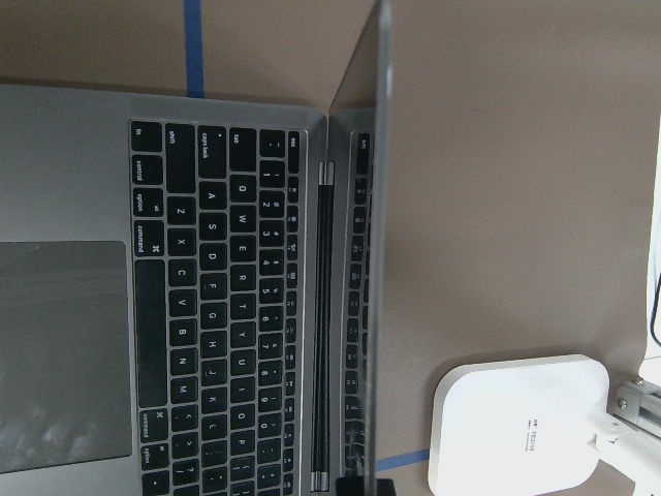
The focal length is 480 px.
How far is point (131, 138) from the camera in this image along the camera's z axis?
276mm

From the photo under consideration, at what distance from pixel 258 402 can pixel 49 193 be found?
0.181 metres

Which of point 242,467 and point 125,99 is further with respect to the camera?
point 242,467

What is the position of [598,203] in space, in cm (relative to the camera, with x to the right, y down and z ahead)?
(22.7, -4.0, 40.6)

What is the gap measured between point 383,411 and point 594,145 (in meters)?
0.277

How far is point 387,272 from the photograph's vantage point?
1.150 feet

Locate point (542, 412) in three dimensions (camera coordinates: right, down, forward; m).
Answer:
(0.176, 0.135, 0.397)

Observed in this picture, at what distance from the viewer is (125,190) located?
0.914 ft

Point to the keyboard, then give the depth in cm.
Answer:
(228,311), 30.7 cm

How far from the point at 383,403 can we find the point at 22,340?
9.60 inches

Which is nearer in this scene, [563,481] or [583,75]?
[583,75]

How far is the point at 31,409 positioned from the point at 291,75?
0.840 ft

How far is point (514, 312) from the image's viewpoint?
0.393m

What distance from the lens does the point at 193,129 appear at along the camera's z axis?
286mm

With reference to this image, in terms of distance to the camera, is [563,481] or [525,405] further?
[563,481]

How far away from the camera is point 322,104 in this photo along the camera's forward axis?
0.316 meters

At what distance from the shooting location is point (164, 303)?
0.961ft

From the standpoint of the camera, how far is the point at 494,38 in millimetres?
353
